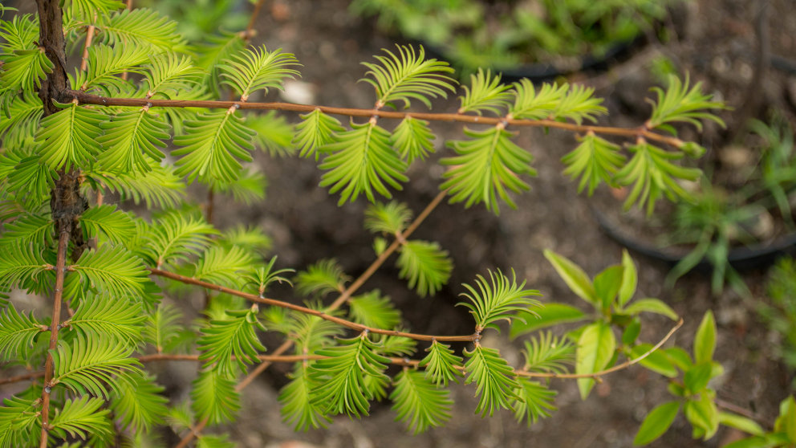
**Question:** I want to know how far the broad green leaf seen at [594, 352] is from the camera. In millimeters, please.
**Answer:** 476 mm

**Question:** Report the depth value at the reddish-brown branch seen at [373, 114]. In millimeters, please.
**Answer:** 373 mm

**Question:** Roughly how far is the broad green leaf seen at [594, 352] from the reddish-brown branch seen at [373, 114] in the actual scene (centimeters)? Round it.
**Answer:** 21 cm

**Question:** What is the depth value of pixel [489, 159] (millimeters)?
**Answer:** 375 mm

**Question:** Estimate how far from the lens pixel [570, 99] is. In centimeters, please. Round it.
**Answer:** 39 cm

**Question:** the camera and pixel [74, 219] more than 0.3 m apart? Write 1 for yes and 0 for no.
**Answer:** 1

